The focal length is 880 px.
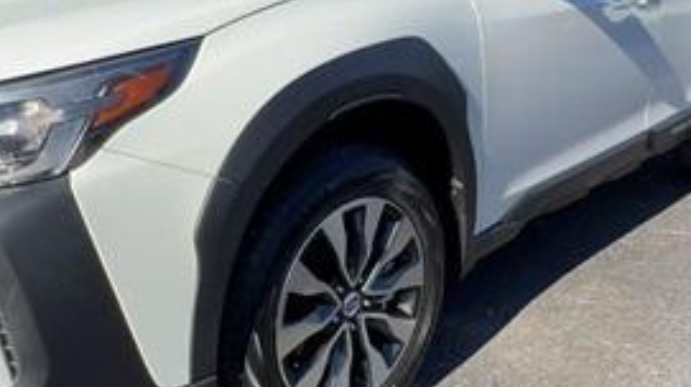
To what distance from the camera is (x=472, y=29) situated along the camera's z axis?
8.28 ft

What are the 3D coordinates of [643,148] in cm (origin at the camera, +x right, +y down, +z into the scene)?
(116, -18, 369)

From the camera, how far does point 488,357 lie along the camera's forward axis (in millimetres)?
2949

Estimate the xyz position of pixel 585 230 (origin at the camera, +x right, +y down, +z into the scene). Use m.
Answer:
(1.04, 0.16, 4.12)

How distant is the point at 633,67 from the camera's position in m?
3.42

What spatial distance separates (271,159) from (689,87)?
8.76 feet

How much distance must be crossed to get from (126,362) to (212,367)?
0.24m

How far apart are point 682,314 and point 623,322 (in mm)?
237

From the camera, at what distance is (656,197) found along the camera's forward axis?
4625 mm

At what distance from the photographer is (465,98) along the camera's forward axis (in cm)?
252

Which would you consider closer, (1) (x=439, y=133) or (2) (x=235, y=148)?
(2) (x=235, y=148)

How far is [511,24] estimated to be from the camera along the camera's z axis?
2.67 m

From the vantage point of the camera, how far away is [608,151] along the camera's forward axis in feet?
11.1

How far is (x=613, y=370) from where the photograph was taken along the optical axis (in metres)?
2.92

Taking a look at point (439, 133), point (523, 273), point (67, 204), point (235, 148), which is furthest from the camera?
point (523, 273)

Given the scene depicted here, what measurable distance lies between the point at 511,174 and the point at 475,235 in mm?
247

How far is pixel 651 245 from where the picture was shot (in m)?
3.97

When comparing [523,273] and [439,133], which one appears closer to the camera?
[439,133]

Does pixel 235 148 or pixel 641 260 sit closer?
pixel 235 148

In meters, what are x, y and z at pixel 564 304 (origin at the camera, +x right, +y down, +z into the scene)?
(0.78, 0.40, 3.36)

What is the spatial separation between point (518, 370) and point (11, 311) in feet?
5.87

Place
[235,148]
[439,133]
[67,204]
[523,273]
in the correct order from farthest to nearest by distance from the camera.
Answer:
[523,273], [439,133], [235,148], [67,204]

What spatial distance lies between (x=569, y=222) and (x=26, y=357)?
10.1 feet
